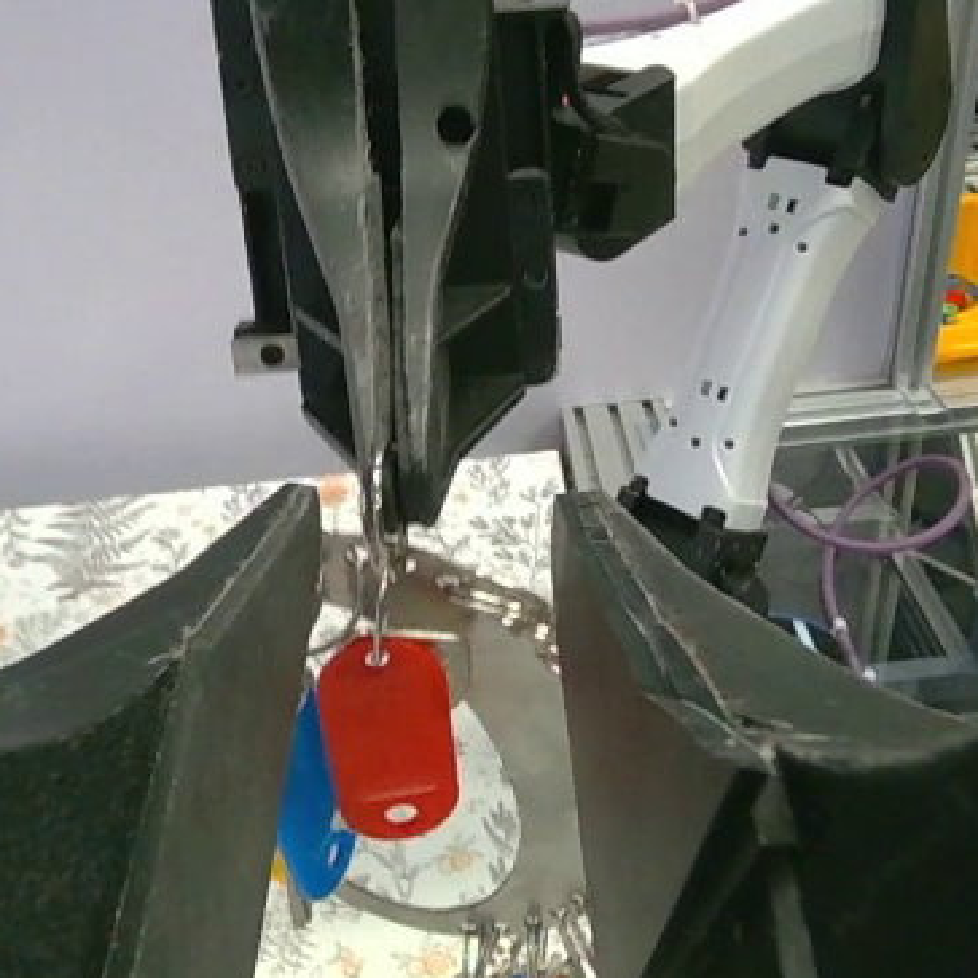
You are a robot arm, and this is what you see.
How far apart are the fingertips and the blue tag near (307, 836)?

70mm.

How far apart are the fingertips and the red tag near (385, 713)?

41mm.

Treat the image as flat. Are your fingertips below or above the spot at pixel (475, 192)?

Below.

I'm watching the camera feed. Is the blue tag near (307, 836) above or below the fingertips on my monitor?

Below.

